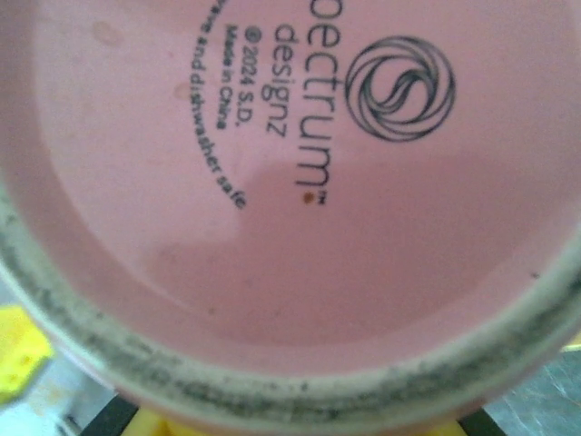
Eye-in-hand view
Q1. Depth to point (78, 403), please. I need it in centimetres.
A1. The camera is 60.5 cm from point (78, 403).

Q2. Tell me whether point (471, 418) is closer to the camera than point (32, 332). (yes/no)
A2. yes

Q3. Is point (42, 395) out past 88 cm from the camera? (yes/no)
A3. no

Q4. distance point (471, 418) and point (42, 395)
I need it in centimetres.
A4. They're about 75.7 cm apart.

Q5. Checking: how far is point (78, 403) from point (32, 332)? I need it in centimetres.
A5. Just about 54.4 cm.

